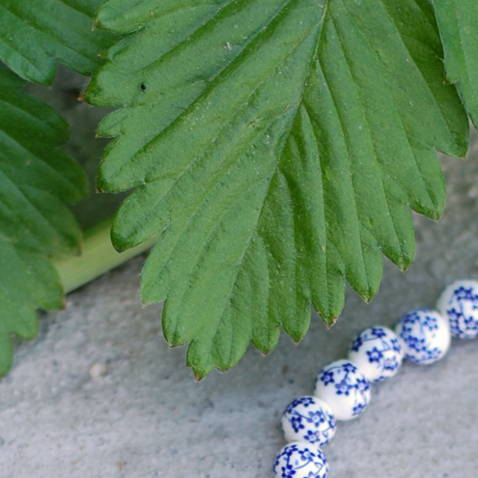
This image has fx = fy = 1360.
Q1. When you look at this photo, can you tell me which of the two, the spot at pixel (412, 147) or the green plant stem @ (94, 257), is positioned farther away from the camera that took it?
A1. green plant stem @ (94, 257)

Q2. What distance separates the white ceramic bead @ (343, 389) from the camera in centimetres? Number only.
A2. 19.7

Q3. how far away is the green plant stem @ (94, 257) from the white ceramic bead @ (343, 389)
Report lengths in centimetres. Number only.
A3. 4.5

Q4. Could you tell me how far apart the spot at pixel (412, 147) and the spot at pixel (41, 352) really are in centimetres? Number only.
A4. 6.7

Q5. The spot at pixel (39, 19) is less than 14 centimetres from camera, true? (yes/no)
A5. no

